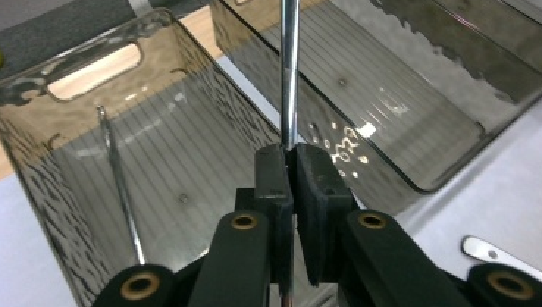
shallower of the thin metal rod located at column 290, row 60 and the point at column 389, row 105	thin metal rod located at column 290, row 60
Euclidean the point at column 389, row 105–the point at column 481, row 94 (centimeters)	7.9
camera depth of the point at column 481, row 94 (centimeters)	29.7
